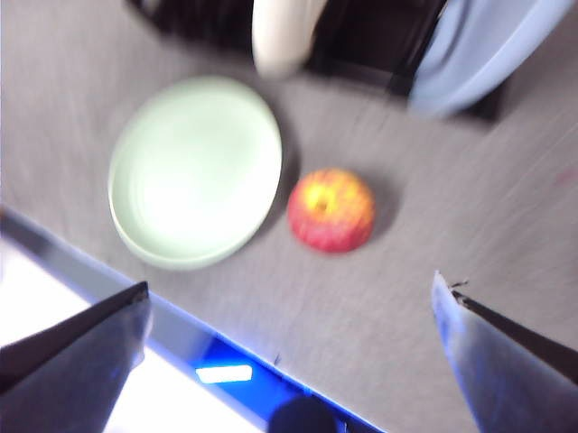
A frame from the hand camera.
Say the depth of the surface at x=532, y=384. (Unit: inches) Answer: 3.2 inches
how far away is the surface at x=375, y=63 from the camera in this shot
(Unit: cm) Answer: 41.2 centimeters
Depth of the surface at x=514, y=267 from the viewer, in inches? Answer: 13.1 inches
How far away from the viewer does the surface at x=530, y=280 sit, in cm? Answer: 32.8 centimeters
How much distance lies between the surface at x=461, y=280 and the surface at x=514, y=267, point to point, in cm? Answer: 4.2 centimeters
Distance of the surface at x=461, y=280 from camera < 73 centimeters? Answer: Yes
